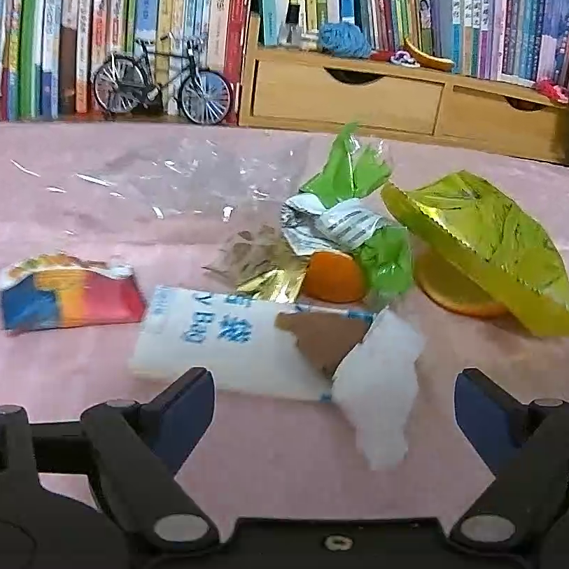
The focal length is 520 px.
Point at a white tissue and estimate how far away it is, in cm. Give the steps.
Pixel: (374, 383)
Opposite edges: (363, 454), (388, 309)
Span in the image = √((388 − 363)² + (454 − 309)²) = 147 px
True span ≈ 6.6 cm
Distance = focal length × true span / span in the image = 520 × 6.6 / 147 = 23.3 cm
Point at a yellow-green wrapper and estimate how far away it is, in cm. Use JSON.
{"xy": [459, 215], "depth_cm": 27.9}
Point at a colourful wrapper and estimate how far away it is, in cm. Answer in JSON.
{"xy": [47, 291], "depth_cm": 23.4}
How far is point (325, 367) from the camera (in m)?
0.24
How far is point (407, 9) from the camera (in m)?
0.64
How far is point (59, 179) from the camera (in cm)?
38.8
